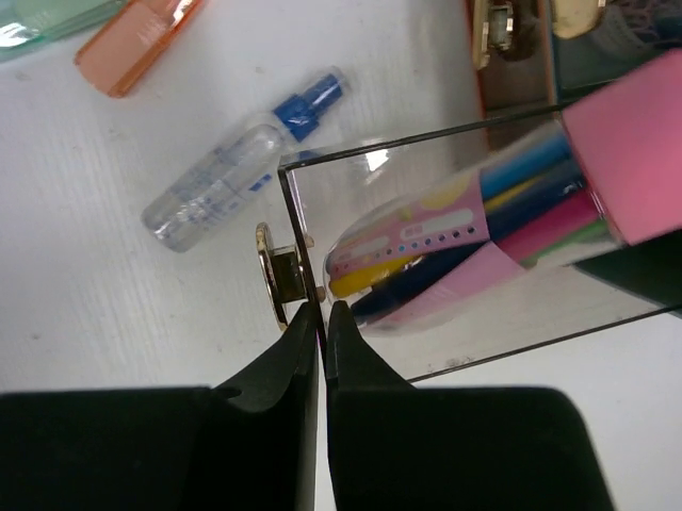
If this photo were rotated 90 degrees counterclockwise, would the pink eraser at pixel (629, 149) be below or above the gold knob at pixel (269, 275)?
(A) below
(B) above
(B)
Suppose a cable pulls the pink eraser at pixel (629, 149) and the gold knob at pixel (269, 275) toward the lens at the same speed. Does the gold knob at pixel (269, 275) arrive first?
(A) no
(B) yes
(A)
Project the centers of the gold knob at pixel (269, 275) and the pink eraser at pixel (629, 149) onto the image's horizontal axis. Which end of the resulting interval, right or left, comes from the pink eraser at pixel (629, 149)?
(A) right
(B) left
(A)
